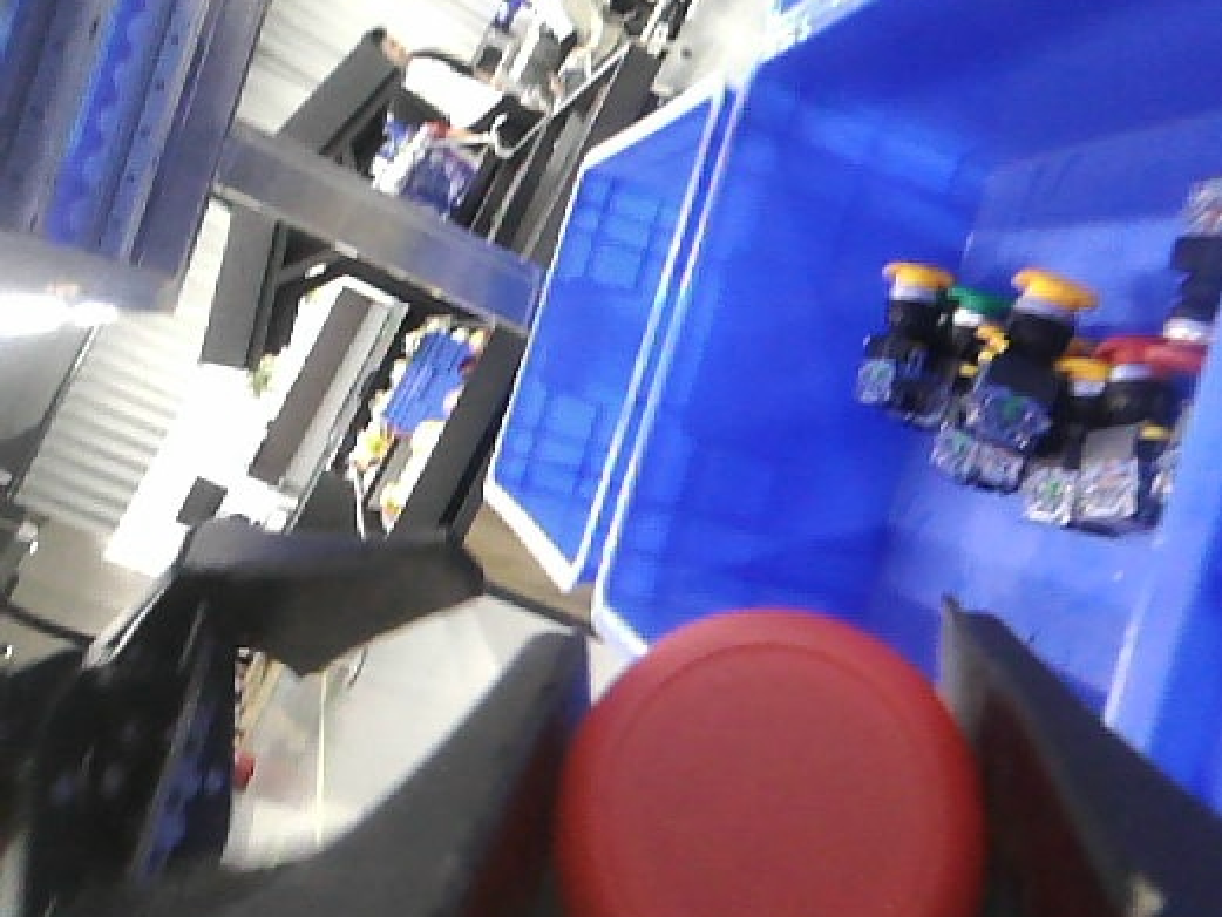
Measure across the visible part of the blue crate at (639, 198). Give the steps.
True size ~ 32.7 cm
Opposite edges: (533, 553), (665, 107)
Size in pixels = sqrt((665 - 533)**2 + (553 - 107)**2) = 465 px
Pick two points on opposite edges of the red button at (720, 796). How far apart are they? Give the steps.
True size ~ 3.5 cm
Opposite edges: (561, 796), (979, 796)
Size in pixels = 979 - 561 = 418 px
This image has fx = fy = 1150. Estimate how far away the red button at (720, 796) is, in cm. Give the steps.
Depth = focal length * true size / size in pixels = 1150 * 3.5 / 418 = 9.6 cm
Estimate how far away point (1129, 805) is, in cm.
7.9
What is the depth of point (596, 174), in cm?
107.1
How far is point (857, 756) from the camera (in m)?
0.10
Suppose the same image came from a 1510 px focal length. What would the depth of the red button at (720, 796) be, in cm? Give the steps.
Depth = focal length * true size / size in pixels = 1510 * 3.5 / 418 = 12.6 cm
